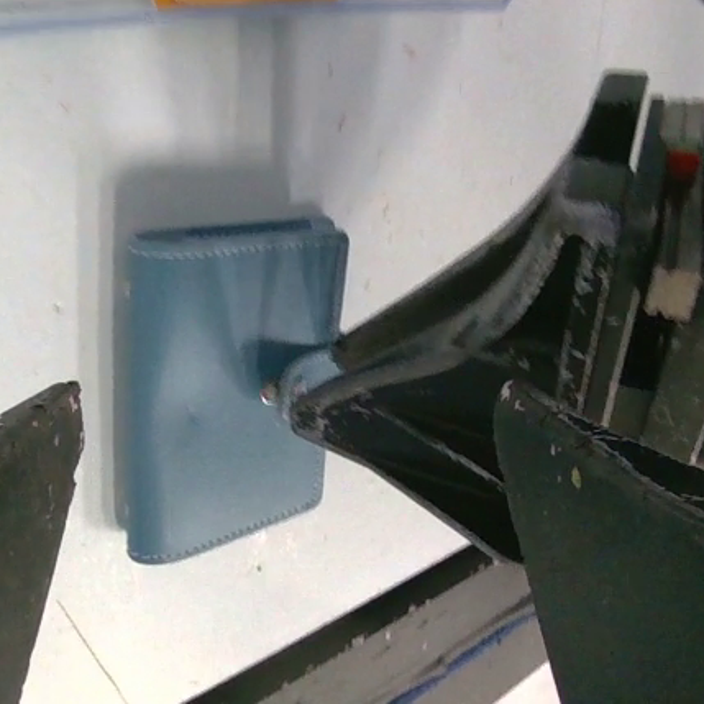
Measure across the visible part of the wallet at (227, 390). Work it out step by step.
Actual span ≈ 10.6 cm
Edges: (216, 547), (239, 226)
Span in pixels = √((239 - 216)² + (547 - 226)²) = 322 px
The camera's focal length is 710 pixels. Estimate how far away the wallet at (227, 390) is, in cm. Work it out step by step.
Depth = focal length · actual span / span in pixels = 710 · 10.6 / 322 = 23.4 cm
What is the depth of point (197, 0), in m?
0.182
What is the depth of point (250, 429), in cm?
22.8
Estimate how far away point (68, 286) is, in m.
0.195
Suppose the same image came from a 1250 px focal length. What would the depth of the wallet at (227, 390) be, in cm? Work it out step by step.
Depth = focal length · actual span / span in pixels = 1250 · 10.6 / 322 = 41.1 cm
